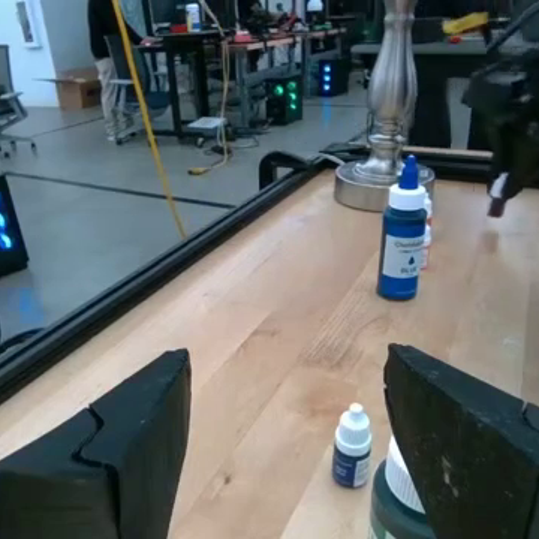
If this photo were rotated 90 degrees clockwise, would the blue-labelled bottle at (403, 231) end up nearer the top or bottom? bottom
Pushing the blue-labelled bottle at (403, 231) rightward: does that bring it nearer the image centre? no
